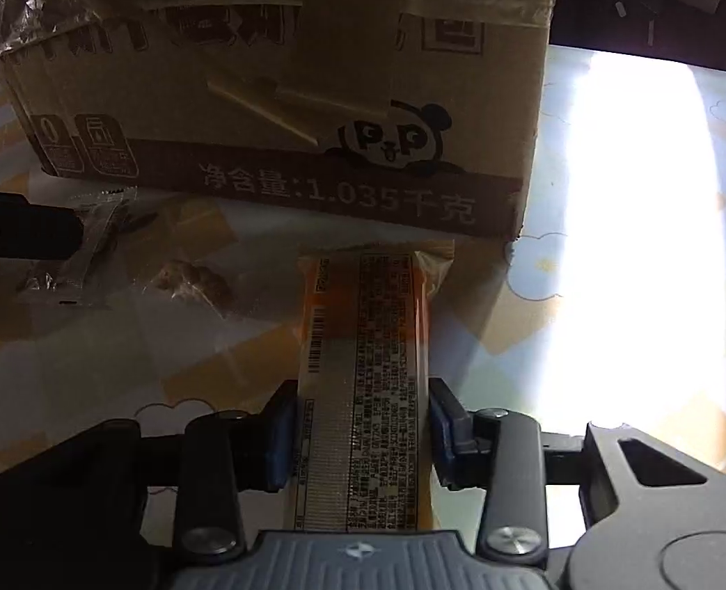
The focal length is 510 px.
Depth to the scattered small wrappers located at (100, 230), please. 24.0 cm.
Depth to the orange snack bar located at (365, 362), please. 13.2 cm.
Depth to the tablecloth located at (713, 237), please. 20.4 cm.
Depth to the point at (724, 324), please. 17.4 cm.
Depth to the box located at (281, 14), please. 15.8 cm.
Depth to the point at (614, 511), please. 6.1 cm.
